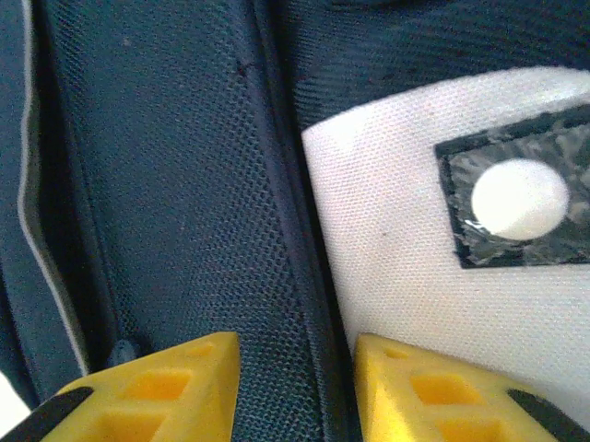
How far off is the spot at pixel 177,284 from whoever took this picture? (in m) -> Approximately 0.114 meters.
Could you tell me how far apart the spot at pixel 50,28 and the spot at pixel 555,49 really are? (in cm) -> approx 15.7 centimeters
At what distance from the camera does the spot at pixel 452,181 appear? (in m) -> That's 0.065 meters.
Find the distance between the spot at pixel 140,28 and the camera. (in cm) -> The depth is 11.0 centimeters.
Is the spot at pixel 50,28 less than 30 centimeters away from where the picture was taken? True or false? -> True
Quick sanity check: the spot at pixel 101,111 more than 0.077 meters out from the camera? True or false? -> True
